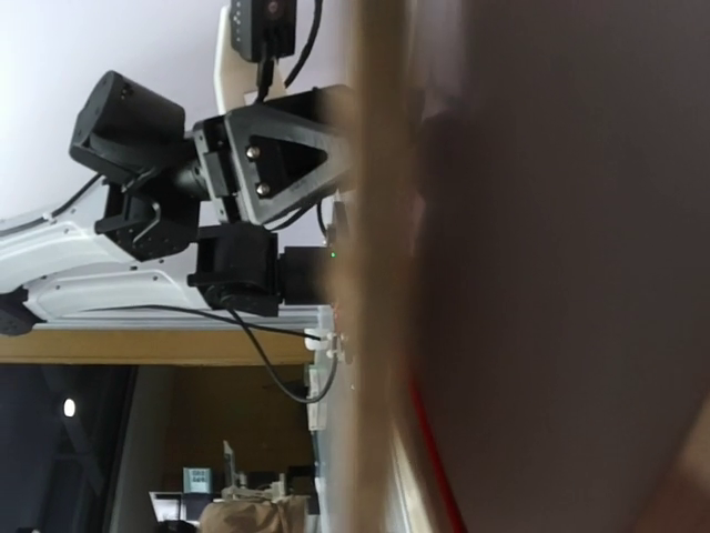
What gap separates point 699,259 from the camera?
9.3 cm

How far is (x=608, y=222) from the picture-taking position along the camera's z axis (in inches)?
4.83

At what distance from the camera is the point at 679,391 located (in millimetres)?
99

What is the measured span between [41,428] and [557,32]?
5.51 m

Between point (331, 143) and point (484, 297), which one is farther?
point (331, 143)

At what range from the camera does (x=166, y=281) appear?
555 mm

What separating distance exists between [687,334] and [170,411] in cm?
691.0

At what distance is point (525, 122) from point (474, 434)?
4.62 inches

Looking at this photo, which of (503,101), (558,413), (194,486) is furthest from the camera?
(194,486)

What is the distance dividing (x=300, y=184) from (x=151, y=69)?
0.45 m

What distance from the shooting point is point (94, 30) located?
23.51 inches

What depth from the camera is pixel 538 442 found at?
158 millimetres

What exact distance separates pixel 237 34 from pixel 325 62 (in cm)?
36.6

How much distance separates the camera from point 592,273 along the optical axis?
0.426ft

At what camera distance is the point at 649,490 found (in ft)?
0.35

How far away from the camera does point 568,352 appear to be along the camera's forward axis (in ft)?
0.47

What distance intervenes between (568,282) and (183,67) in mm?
611

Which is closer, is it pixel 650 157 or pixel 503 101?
pixel 650 157

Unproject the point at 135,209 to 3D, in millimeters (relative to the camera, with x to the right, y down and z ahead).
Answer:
(-167, -45, 426)

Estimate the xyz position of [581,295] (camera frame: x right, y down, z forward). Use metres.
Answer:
(0.058, 0.007, 0.135)

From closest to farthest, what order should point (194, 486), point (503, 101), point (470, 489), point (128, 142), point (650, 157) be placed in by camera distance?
point (650, 157)
point (503, 101)
point (470, 489)
point (128, 142)
point (194, 486)

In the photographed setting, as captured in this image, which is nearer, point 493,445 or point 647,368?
point 647,368

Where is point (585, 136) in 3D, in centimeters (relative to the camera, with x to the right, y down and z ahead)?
(5.8, -3.2, 13.1)
